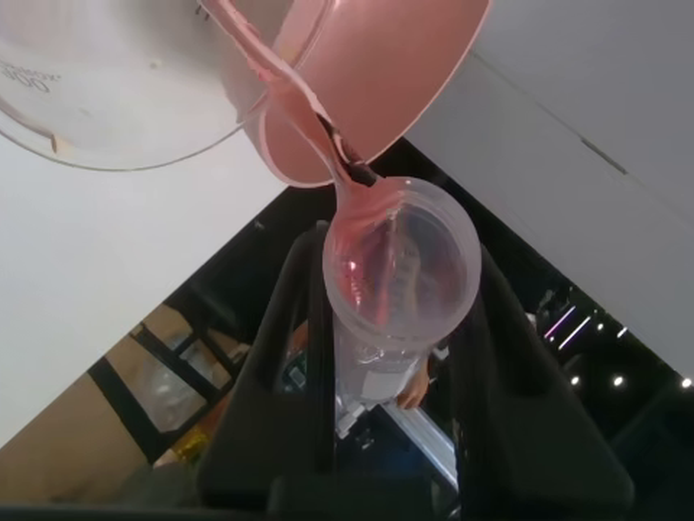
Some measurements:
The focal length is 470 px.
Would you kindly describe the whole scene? Black gripper fingers are on either side of a clear, round plastic container, with pink material at its upper edge. Above it are a pink rounded container and a clear vessel with printed markings, near pale flat surfaces. The dark background shows a silver metal bar, some brown material at the lower left and small bright lights at the right.
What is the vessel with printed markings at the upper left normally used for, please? Holding or measuring liquids
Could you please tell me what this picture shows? A black gripper is around a clear plastic container, with a pink container and a clear vessel with printed markings just beyond it.
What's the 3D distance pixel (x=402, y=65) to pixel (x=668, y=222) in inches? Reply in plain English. The distance from pixel (x=402, y=65) to pixel (x=668, y=222) is 10.3 in.
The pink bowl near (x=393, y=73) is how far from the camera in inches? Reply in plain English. The depth of the pink bowl near (x=393, y=73) is 10.8 in.
